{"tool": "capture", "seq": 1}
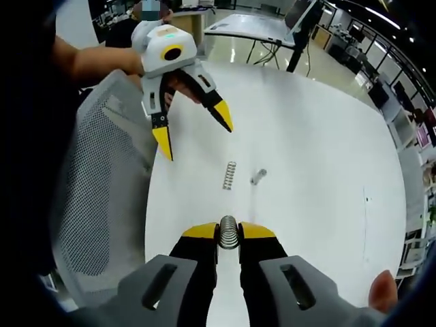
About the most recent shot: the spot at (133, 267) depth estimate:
18.3 cm
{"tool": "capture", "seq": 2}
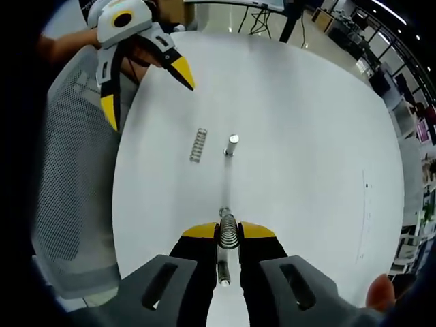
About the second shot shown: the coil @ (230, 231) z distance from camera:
10.7 cm
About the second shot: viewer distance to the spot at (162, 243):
18.1 cm
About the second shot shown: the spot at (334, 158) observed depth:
24.5 cm
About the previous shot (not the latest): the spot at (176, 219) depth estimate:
23.4 cm
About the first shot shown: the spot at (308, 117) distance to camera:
35.0 cm
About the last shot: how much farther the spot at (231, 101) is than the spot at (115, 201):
6.2 cm
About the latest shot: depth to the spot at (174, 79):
25.6 cm
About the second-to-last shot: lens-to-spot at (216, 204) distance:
25.0 cm
